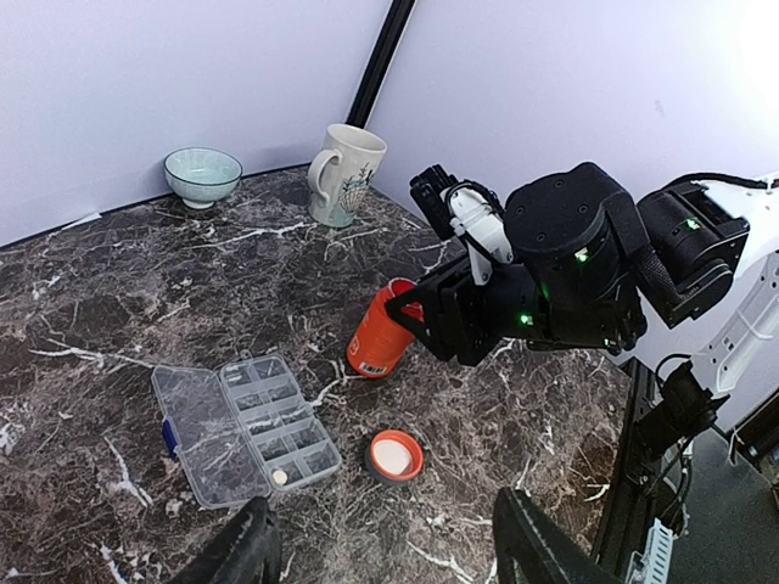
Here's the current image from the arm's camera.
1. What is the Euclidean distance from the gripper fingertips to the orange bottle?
~308 mm.
